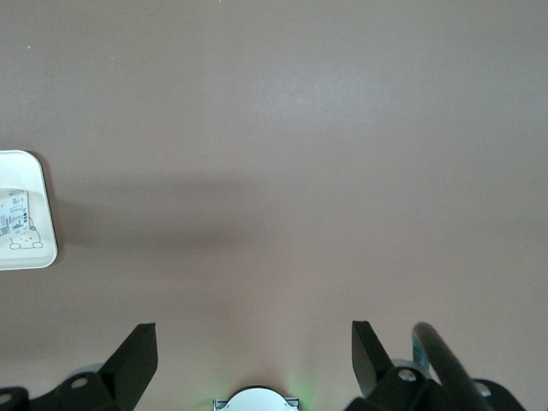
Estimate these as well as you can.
So which is further, the spot at pixel (279, 344) or the spot at pixel (104, 95)?
[A] the spot at pixel (104, 95)
[B] the spot at pixel (279, 344)
B
I want to know how far the spot at pixel (433, 163) is from the camera.
[A] 40.4 centimeters
[B] 26.1 centimeters
[C] 62.4 centimeters
C
Depth order question: does the spot at pixel (57, 71) come after the spot at pixel (181, 353) going away from the camera?
[A] Yes
[B] No
B
Distance from the spot at pixel (181, 353) to the spot at pixel (515, 345)?
[A] 73.0 centimeters
[B] 607.2 centimeters
[C] 147.9 centimeters
[D] 299.6 centimeters
A
